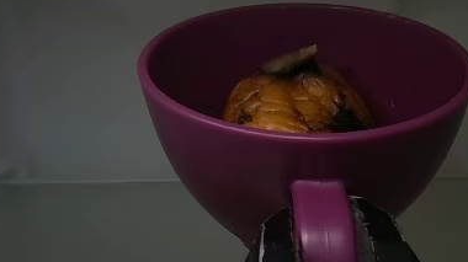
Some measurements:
need width of the purple cup
approximately 93 mm

How far is the handle from me, looking through this camera?
approximately 98 mm

Please determine how far apart the purple cup seen at (244, 171) and the handle seen at (320, 202) are.
approximately 21 mm

